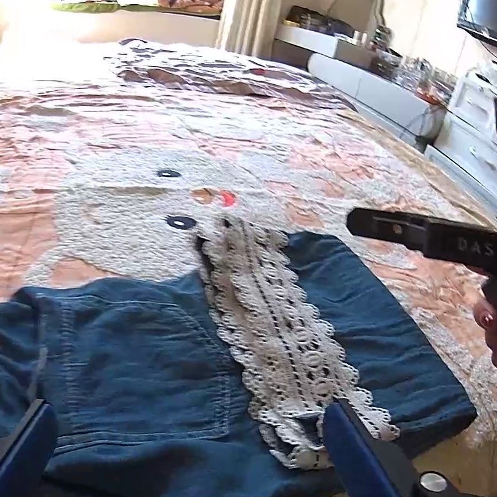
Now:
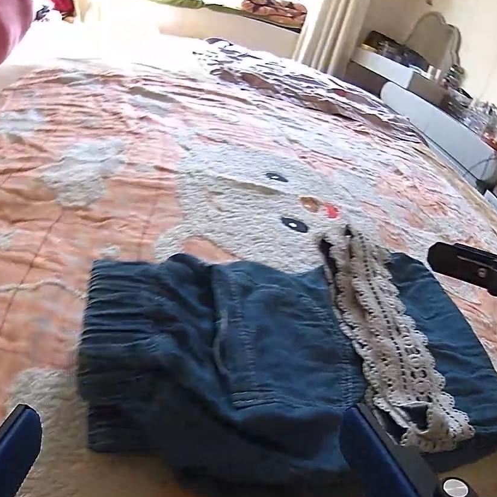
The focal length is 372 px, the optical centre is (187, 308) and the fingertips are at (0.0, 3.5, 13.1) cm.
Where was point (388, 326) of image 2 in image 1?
[276, 323]
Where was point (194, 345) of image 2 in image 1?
[4, 393]
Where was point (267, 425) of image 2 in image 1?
[85, 472]
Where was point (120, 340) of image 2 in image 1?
out of view
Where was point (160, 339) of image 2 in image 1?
out of view
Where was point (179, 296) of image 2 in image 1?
[3, 339]
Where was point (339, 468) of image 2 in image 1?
out of view
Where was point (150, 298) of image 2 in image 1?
out of view
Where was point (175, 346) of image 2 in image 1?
out of view
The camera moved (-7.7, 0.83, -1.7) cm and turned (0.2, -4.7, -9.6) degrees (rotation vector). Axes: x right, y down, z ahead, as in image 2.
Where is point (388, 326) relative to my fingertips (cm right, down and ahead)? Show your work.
Same point in image 1: (276, 323)
Lens distortion: too large to triangulate
Depth ≈ 25.2 cm
Right of the camera ≈ 15.3 cm
Down from the camera ≈ 1.3 cm
From the fingertips = (right, down, depth) − fingertips = (15.3, 1.3, 25.2) − (0.0, 3.5, 13.1) = (15.3, -2.2, 12.1) cm
Between the fingers? no
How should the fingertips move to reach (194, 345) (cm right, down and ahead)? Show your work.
Same point in image 1: (4, 393)
Lens distortion: too large to triangulate
Depth ≈ 17.2 cm
Right of the camera = (x − centre x) × depth / focal length = (194 − 187) × 17.2 / 372 = 0.3 cm
Down from the camera = (y − centre y) × depth / focal length = (345 − 308) × 17.2 / 372 = 1.7 cm
From the fingertips = (right, down, depth) − fingertips = (0.3, 1.7, 17.2) − (0.0, 3.5, 13.1) = (0.3, -1.8, 4.1) cm
Between the fingers? no
